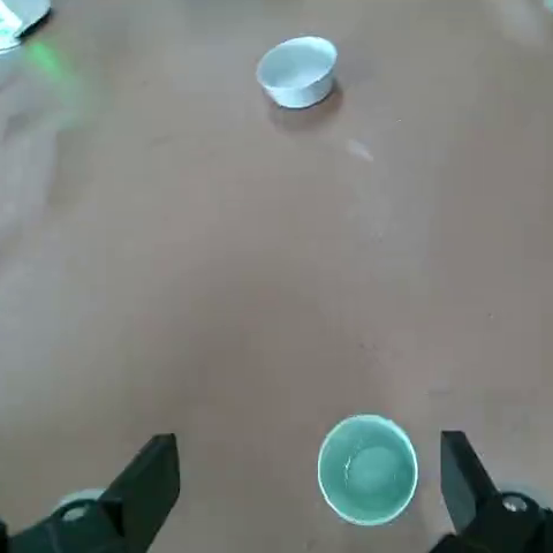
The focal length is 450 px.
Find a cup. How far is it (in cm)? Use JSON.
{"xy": [368, 468], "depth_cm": 39.3}
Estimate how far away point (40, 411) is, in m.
0.51
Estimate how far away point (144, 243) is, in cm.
60.3
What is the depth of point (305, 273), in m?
0.53
